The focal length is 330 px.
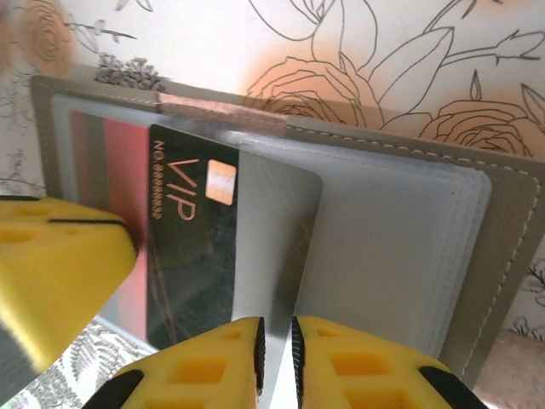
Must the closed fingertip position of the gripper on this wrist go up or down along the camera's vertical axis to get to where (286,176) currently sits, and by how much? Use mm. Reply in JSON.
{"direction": "up", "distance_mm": 42}

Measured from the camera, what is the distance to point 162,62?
101 mm

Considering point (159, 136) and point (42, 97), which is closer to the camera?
point (159, 136)

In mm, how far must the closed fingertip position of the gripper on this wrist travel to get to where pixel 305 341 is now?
20

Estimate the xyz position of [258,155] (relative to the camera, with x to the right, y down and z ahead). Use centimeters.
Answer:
(-0.4, -1.2, 8.5)

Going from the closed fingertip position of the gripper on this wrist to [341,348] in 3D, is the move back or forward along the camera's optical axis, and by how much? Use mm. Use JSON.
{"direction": "back", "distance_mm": 22}

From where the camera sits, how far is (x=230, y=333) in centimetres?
8.0

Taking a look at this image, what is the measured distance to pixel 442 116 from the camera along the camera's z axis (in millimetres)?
72

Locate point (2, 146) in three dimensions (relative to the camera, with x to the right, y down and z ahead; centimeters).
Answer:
(-12.8, -2.7, 15.4)

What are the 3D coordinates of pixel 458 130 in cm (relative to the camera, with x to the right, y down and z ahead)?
(4.0, -1.6, 7.2)

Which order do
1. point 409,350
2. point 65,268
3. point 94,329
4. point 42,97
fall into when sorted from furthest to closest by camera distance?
point 94,329
point 42,97
point 65,268
point 409,350

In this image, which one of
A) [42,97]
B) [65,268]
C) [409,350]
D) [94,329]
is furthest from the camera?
[94,329]

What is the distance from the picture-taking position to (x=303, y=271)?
3.53 inches

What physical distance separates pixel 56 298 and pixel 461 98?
0.359 ft

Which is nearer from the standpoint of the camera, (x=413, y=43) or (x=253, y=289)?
(x=413, y=43)

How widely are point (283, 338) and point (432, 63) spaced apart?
0.082 m

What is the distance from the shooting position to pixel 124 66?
108 mm

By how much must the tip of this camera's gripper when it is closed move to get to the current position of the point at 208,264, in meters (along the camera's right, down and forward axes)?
(-0.022, -0.017, 0.009)

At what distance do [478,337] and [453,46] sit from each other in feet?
0.223

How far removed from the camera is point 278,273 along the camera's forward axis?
9.3 cm

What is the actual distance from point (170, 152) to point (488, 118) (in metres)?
0.081

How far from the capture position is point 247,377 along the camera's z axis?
6.3 cm

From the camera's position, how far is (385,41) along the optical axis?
7.3 cm

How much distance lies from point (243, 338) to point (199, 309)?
0.125 feet

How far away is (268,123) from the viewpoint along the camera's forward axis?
0.086 metres

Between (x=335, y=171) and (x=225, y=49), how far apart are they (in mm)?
46

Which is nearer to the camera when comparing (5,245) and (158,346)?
(5,245)
